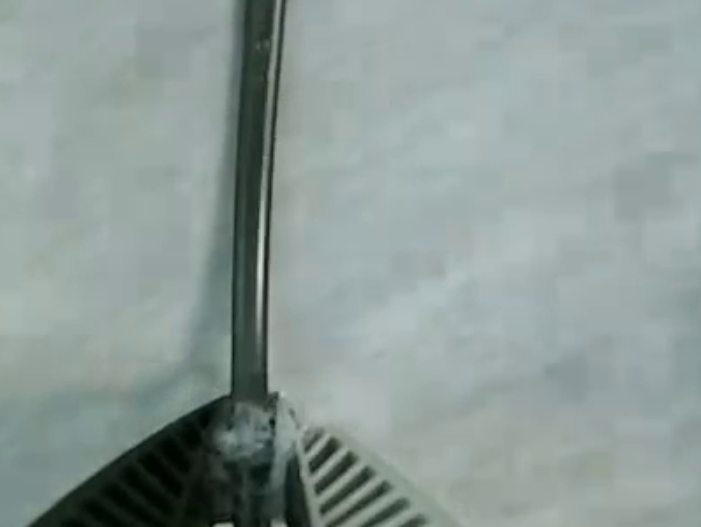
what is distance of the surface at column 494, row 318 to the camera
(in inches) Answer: about 4.9 inches
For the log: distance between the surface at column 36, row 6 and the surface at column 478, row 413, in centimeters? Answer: about 8.9 centimeters
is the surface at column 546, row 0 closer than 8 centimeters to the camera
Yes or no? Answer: no
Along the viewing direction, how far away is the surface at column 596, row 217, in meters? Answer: about 0.119 meters
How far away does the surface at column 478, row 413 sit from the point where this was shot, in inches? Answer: about 5.1 inches
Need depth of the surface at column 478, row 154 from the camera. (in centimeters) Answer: about 11.5 centimeters
